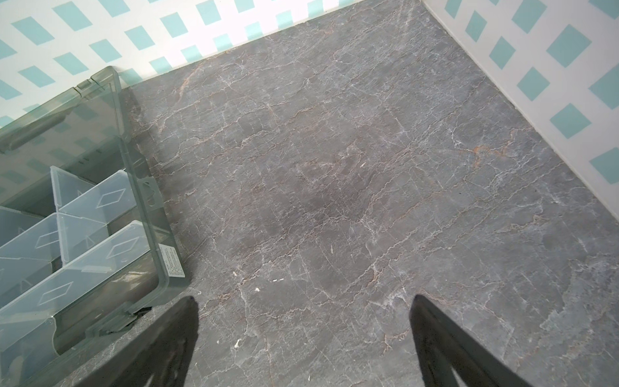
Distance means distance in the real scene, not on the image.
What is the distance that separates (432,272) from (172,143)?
0.356 metres

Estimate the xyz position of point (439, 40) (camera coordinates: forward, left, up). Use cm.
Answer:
(31.9, -18.8, 20.7)

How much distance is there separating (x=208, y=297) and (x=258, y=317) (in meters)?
0.059

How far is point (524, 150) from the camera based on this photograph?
24.9 centimetres

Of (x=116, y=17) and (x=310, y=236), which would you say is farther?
(x=116, y=17)

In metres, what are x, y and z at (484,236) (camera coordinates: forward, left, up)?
(0.224, -0.172, -0.039)

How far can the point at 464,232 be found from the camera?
0.227 m

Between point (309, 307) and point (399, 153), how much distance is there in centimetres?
18.9

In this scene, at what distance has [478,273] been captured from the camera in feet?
0.700

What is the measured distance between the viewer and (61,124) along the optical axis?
34.6 cm

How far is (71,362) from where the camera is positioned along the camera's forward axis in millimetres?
194

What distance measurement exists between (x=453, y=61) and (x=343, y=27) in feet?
0.566

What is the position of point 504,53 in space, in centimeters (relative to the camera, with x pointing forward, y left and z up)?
(30.5, -26.8, 18.1)

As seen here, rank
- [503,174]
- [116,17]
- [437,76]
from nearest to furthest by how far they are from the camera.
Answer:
[503,174], [437,76], [116,17]

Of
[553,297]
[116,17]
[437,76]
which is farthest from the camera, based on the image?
[116,17]

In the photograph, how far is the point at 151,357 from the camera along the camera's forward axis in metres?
0.066

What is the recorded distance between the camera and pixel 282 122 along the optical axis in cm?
30.1

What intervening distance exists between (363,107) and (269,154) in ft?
0.455

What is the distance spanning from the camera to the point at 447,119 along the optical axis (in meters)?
0.273

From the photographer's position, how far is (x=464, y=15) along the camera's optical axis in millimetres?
343

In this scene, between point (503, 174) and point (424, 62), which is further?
point (424, 62)

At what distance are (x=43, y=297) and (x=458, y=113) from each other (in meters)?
0.480

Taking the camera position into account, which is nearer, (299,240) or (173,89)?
(299,240)
